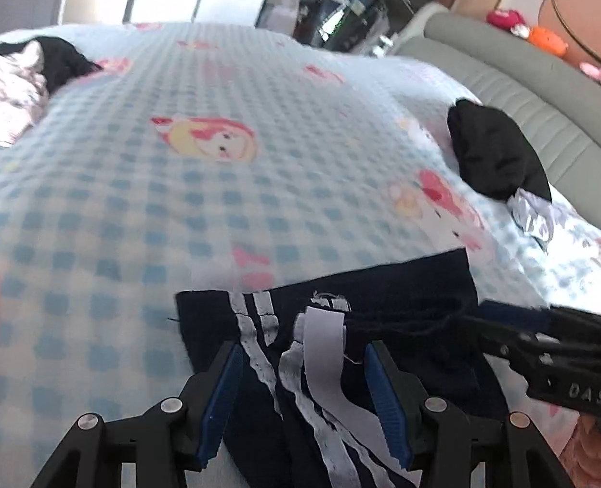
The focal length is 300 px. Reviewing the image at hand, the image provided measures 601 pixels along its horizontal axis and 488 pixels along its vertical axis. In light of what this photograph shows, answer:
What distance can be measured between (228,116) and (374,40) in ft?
4.53

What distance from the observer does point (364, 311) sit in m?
0.18

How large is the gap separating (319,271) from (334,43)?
2.13 metres

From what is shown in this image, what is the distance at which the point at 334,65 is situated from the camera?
0.88 meters

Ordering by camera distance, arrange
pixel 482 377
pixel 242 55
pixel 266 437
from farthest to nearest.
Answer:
pixel 242 55 > pixel 482 377 > pixel 266 437

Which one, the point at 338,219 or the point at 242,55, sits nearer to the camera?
the point at 338,219

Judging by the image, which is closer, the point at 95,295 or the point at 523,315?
the point at 95,295

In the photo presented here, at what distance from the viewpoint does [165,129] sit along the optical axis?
28.9cm

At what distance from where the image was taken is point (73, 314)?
11.8 centimetres

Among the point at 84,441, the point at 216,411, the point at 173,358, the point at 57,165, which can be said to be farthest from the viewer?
the point at 57,165

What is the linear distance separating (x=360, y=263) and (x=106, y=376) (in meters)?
0.19

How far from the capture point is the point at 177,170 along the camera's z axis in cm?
23.8

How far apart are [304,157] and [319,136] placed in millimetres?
82

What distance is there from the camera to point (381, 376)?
0.293 feet

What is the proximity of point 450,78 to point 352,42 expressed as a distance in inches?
51.34

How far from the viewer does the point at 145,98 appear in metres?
0.34

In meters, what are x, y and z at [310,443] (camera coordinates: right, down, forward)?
(0.005, 0.086, 0.107)

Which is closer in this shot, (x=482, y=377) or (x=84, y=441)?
(x=84, y=441)

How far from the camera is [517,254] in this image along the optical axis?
372 mm

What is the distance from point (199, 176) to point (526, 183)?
1.888 feet

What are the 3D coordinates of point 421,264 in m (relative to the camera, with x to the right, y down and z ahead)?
(0.095, 0.015, 0.218)

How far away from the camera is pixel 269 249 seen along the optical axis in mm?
203

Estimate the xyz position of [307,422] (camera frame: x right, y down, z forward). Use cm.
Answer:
(0.3, 7.9, 11.5)
